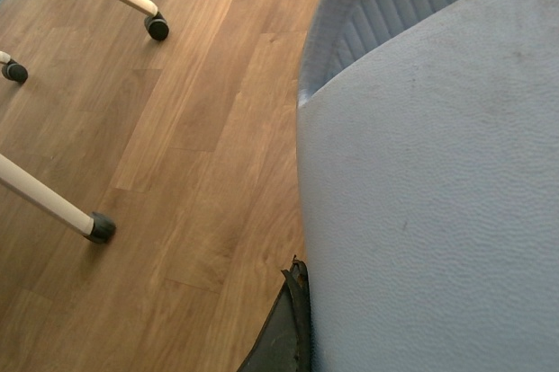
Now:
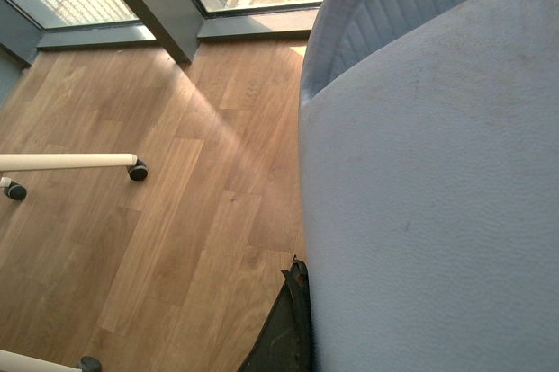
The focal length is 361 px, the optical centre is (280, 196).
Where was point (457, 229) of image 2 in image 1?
moved
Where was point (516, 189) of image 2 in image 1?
moved
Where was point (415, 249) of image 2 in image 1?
moved
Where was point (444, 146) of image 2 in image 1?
moved
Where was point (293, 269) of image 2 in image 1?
on the gripper
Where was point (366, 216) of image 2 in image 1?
moved
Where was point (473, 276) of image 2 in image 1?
moved
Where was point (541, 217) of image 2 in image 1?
moved
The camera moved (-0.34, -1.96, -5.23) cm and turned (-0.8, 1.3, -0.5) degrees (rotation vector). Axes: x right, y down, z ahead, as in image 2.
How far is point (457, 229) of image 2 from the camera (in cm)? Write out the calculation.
Same point in image 1: it moved, so can't triangulate
Estimated depth ~ 7.0 cm
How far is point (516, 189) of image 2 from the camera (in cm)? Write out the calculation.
Same point in image 1: it moved, so can't triangulate
Estimated depth ~ 7.0 cm
